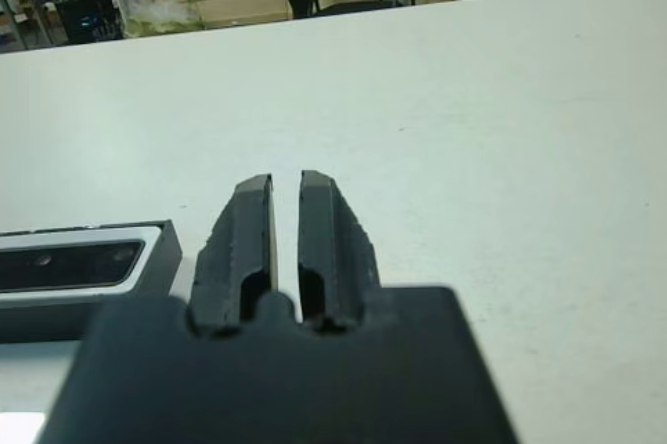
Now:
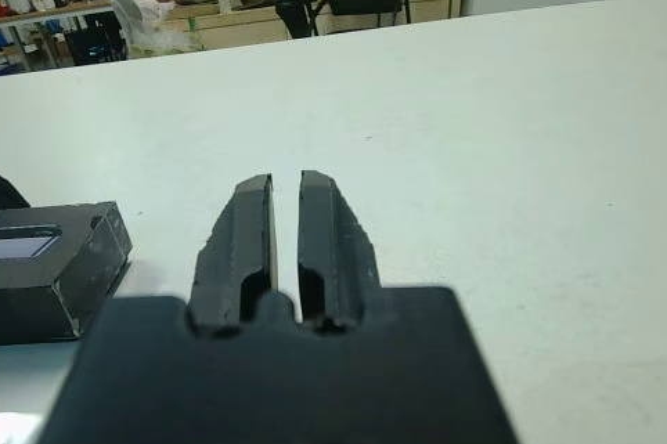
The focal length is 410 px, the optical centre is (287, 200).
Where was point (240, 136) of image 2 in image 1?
[269, 128]
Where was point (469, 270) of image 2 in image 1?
[514, 273]
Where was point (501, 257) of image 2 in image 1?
[543, 261]
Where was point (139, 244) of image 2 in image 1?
[189, 241]
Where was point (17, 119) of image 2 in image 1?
[35, 104]
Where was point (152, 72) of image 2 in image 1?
[166, 54]
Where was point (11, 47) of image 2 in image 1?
[1, 17]
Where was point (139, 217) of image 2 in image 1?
[184, 214]
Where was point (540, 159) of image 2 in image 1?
[570, 160]
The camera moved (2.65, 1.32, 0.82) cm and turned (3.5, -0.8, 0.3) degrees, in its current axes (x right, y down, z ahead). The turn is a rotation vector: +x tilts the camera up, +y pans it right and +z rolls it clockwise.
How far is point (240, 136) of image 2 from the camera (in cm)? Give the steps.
Match in image 1: (269, 128)
Lens distortion: small
Without the rotation = (269, 128) rotated by (-3.5, 0.8, -0.3) degrees = (275, 154)
Disparity in x = 275 − 240 = 35 px
Pixels from centre = 275 − 287 = -12 px
Depth = (focal length × move right − pixels from centre × move ahead) ÷ disparity = (410 × 2.65 − (-12) × 0.82) ÷ 35 = (1086.5 − (-9.84)) ÷ 35 = 1096.34 ÷ 35 = 31.3 cm
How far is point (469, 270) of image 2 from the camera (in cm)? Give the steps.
Match in image 1: (514, 273)
Lens distortion: small
Without the rotation = (514, 273) rotated by (-3.5, 0.8, -0.3) degrees = (525, 299)
Disparity in x = 525 − 469 = 56 px
Pixels from centre = 525 − 287 = 238 px
Depth = (focal length × move right − pixels from centre × move ahead) ÷ disparity = (410 × 2.65 − 238 × 0.82) ÷ 56 = (1086.5 − 195.16) ÷ 56 = 891.34 ÷ 56 = 15.9 cm
